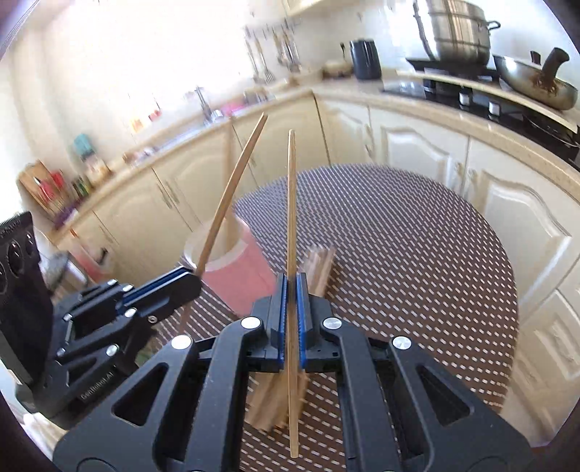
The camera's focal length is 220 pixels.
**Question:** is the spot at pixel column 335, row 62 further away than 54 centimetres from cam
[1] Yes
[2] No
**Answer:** 1

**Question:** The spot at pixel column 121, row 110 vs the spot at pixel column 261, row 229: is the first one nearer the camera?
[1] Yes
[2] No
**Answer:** 2

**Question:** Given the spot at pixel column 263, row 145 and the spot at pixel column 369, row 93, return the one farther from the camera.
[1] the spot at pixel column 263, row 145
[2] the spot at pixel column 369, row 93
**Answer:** 1

